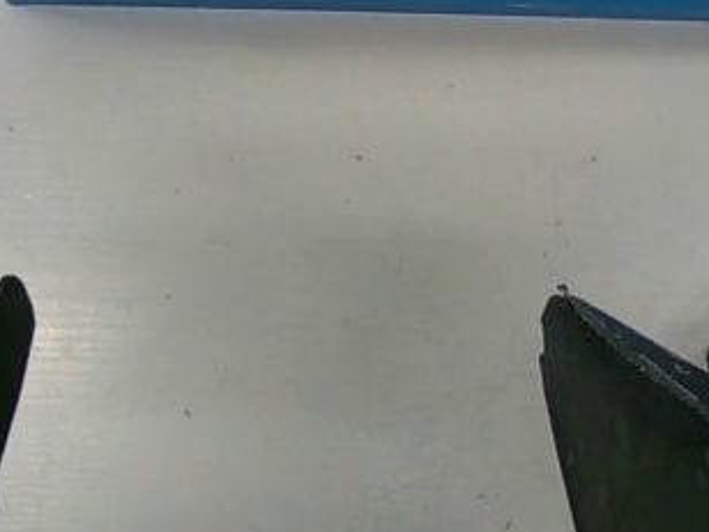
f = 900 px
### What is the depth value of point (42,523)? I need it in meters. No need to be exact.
0.36m.

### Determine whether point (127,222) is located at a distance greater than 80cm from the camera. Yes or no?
no

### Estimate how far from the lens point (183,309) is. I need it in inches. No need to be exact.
Approximately 16in.

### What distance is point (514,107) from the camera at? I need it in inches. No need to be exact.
Looks like 18in.

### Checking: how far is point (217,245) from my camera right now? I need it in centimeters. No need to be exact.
Estimated at 41cm.

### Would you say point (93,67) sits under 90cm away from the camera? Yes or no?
yes

